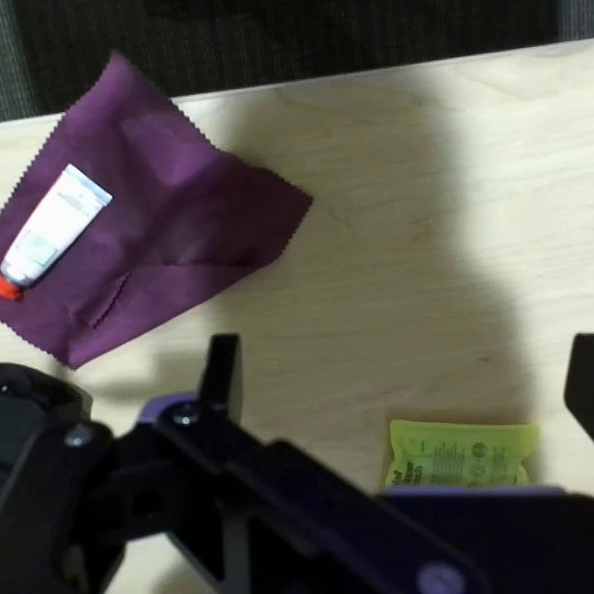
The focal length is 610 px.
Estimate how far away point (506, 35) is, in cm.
105.1
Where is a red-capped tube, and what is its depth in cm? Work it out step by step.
Location: (55, 226)
Edges: (0, 295), (90, 180)
Size in the image = √((90 - 0)² + (295 - 180)²) = 146 px
Actual size ≈ 8.8 cm
Depth = focal length · actual size / size in the image = 610 · 8.8 / 146 = 36.8 cm
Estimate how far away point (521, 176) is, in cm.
36.5
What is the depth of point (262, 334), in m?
0.38
